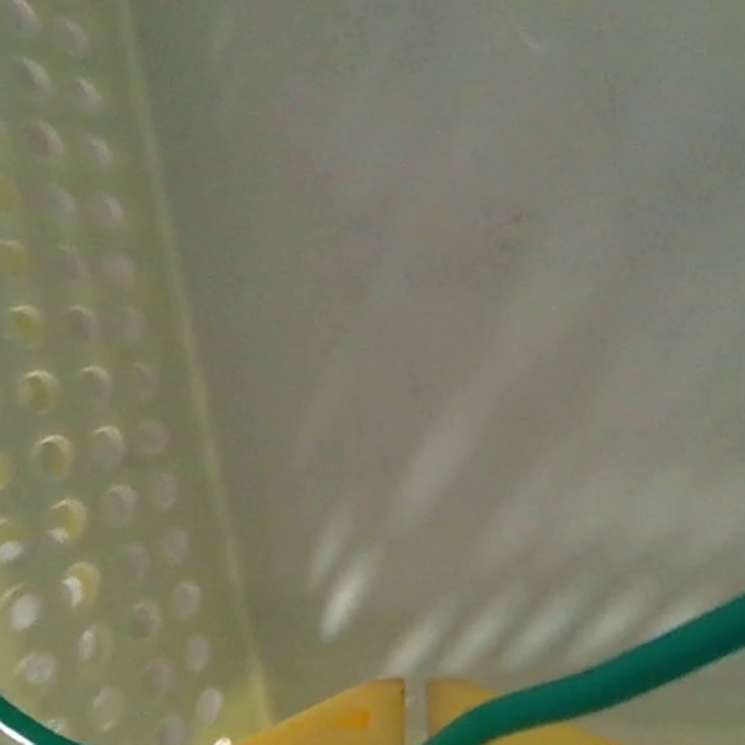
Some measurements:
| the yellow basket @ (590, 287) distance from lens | 0.17 m. |
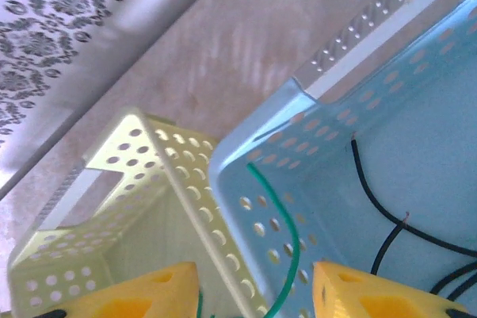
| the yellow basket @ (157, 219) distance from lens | 0.28 m. |
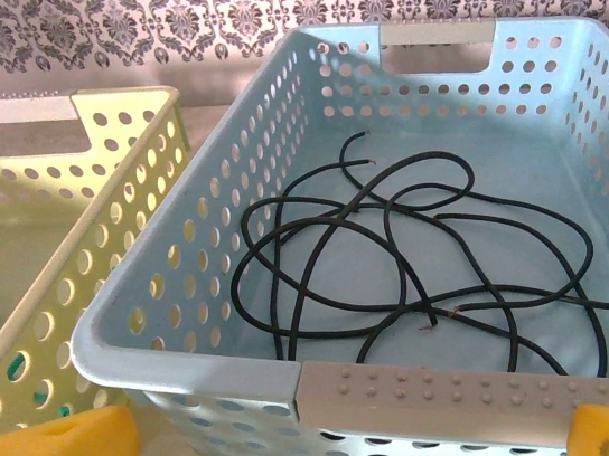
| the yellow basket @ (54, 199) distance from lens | 0.28 m. |
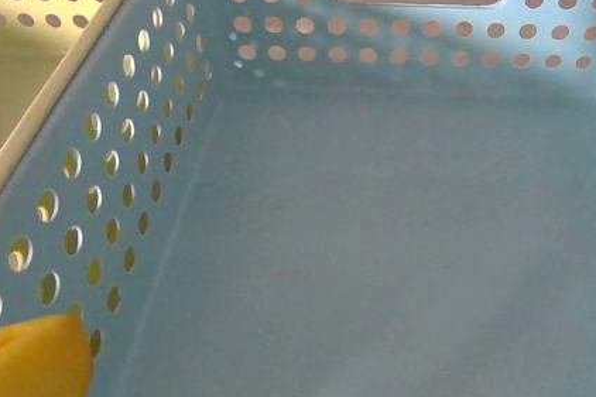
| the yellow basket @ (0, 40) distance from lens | 0.29 m. |
